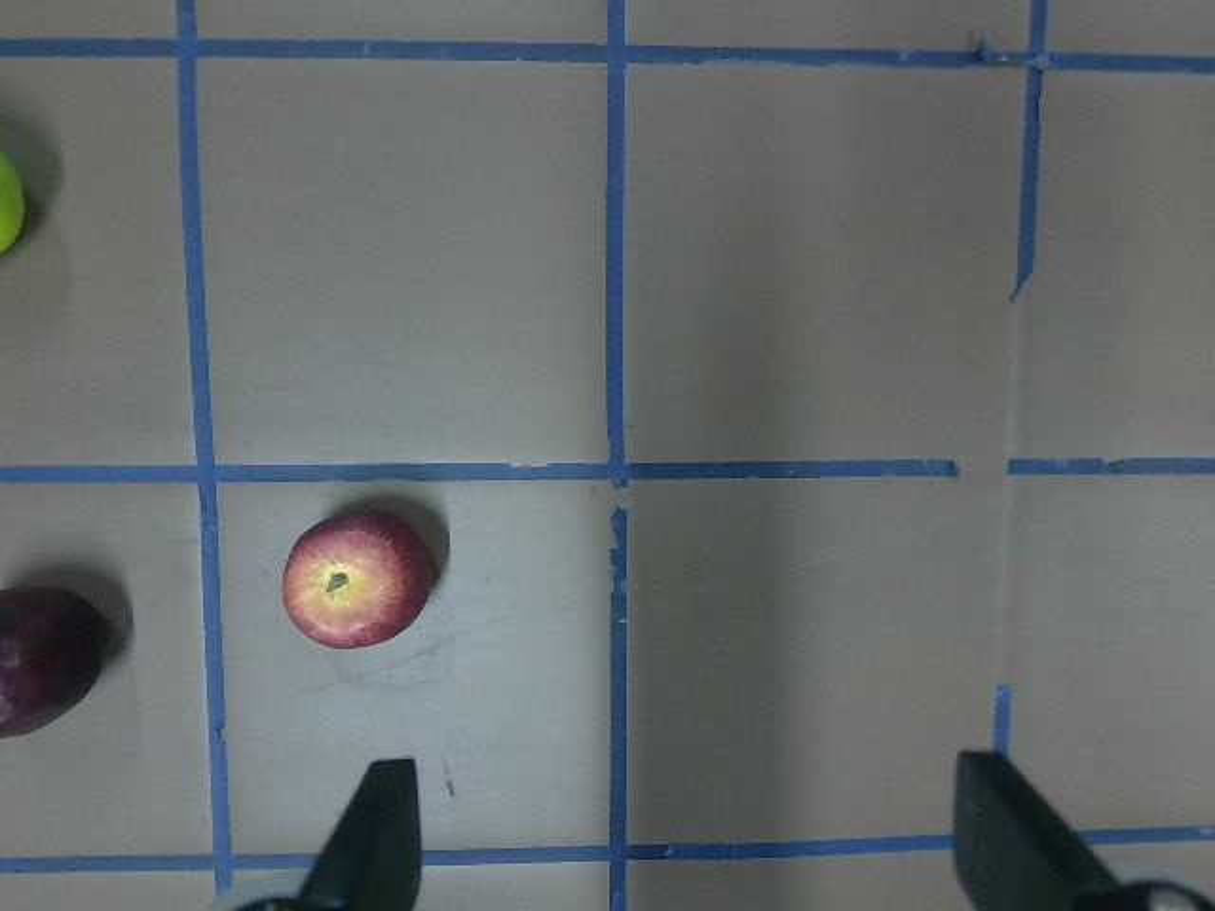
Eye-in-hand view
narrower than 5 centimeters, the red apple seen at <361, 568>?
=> nope
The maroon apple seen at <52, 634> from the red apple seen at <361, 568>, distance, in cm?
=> About 17.1 centimeters, straight-line.
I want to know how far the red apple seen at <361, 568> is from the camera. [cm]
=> Around 45.8 centimeters.
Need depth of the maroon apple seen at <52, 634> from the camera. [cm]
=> Estimated at 46.5 centimeters.
